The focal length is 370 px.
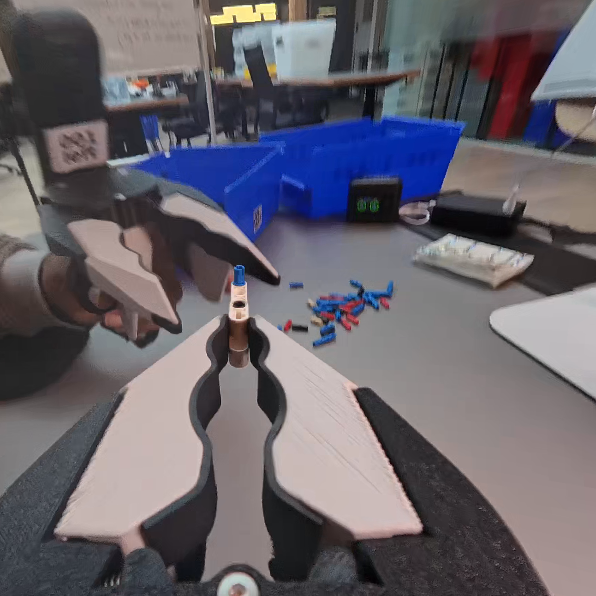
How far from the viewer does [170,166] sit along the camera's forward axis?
675 mm

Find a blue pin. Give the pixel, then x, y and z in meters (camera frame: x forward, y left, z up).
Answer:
[239,271], at (0.158, 0.026, 0.009)

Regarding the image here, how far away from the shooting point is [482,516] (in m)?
0.067

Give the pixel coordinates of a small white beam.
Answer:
[238,303]

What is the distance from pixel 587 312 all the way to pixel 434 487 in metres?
0.394

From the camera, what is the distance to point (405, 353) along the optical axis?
33.8 cm

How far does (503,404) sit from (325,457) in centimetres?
25.7

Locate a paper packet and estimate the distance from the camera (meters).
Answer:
[470, 258], 0.486 meters

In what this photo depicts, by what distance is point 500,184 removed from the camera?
343.1cm

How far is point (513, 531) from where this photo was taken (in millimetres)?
201

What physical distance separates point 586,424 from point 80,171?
382mm

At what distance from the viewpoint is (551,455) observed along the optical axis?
0.811 ft

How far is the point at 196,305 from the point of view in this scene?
0.410 m

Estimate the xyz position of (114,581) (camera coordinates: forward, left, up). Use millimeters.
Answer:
(49, 29, -46)

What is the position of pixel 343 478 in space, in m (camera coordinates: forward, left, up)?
(0.070, -0.008, -0.036)

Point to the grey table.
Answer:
(470,464)

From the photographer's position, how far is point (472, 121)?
5.302 metres
